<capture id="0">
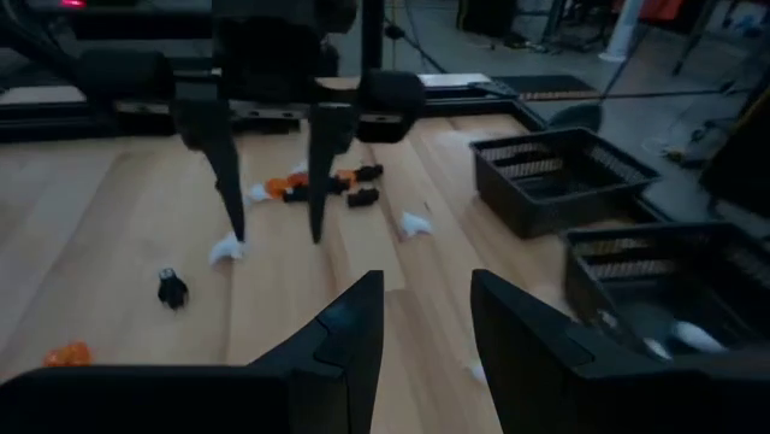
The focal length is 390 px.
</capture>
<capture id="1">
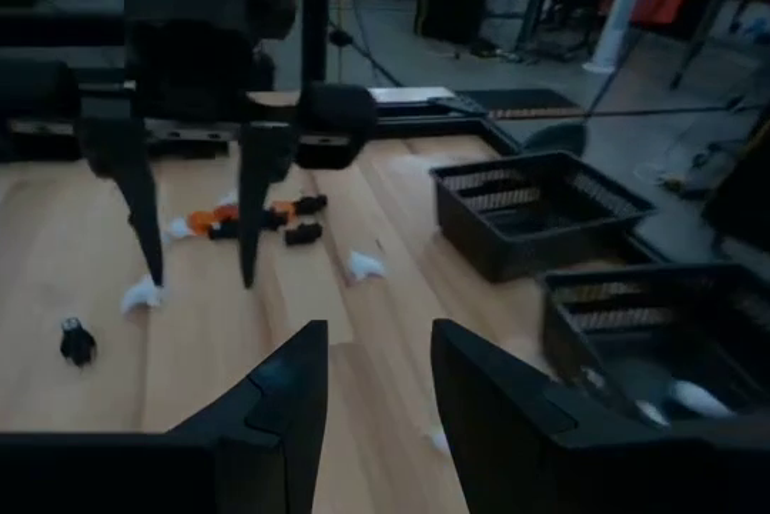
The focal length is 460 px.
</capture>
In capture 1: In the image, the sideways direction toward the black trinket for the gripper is left.
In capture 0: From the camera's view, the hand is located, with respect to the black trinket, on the right.
